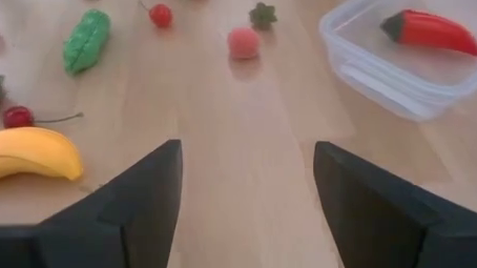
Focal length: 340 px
Q: Suppose the red pepper located at (413, 27) gets packed so it sits right over the leafy strawberry located at (261, 16). In the photo, does the red pepper located at (413, 27) move left or right?
A: left
Q: A tool is carried from the red pepper located at (413, 27) straight over to the yellow toy banana. Does it head right or left in the picture?
A: left
Q: Scanning the photo from left to right, which object comes up first: the yellow toy banana or the leafy strawberry located at (261, 16)?
A: the yellow toy banana
